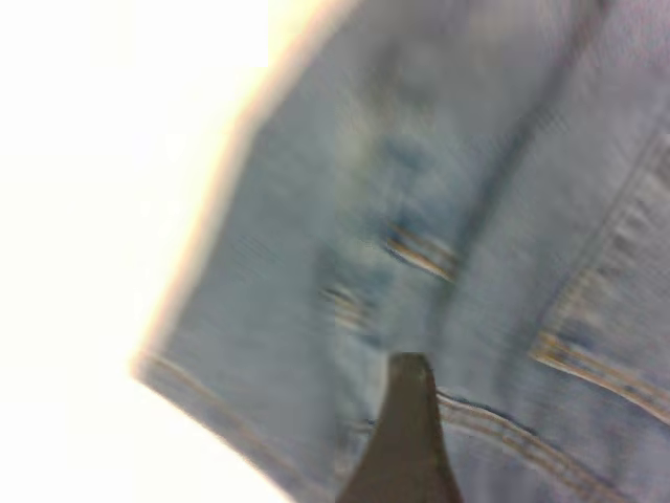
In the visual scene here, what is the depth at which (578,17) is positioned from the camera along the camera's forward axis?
0.837ft

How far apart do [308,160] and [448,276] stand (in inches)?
3.22

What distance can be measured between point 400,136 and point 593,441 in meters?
0.16

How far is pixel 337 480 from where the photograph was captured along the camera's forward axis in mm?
84

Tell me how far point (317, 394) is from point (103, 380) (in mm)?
107

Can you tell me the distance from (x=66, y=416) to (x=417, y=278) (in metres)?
0.19

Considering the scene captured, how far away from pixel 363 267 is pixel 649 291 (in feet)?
0.39

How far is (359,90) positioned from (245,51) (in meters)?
0.05

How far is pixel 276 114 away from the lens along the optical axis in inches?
11.35

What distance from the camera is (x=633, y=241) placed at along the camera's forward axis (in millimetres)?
262

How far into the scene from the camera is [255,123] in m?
0.29

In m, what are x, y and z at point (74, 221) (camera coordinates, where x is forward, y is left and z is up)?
(0.308, 0.127, 0.018)

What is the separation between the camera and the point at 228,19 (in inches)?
11.12

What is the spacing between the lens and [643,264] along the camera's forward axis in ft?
0.86

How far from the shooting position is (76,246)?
31.0 cm

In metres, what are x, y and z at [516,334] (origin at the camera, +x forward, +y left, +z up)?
(0.279, -0.076, -0.033)

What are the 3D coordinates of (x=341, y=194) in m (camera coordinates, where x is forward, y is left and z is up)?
(0.292, 0.000, 0.029)

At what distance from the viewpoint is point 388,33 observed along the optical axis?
0.27 meters
